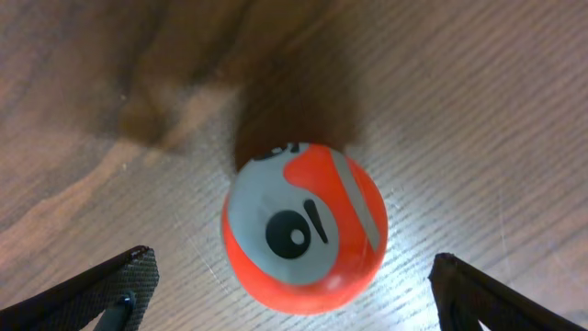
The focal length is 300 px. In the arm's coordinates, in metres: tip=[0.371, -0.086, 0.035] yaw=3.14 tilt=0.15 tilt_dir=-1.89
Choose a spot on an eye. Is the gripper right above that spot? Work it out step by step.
Eye: pixel (287, 228)
Going straight down, the gripper lands at: (290, 273)
Offset right in the image ≈ -0.001 m
Offset up in the image ≈ 0.020 m
Image right, in the arm's axes = (cos(yaw), sin(yaw)) = (cos(3.14), sin(3.14)) = (-1.000, 0.002)
Image up, in the arm's axes = (-sin(yaw), cos(yaw)) = (-0.002, -1.000)
Move = offset right · image right + offset up · image up = -0.001 · (-1.000, 0.002) + 0.020 · (-0.002, -1.000) = (0.001, -0.020) m
Goal = tip + move = (0.371, -0.086) + (0.001, -0.020) = (0.372, -0.106) m
Length of the move = √(0.001² + (-0.020)²) = 0.02002 m
Lined up (within 0.02 m)? 0.02002 ≥ 0.02, so no
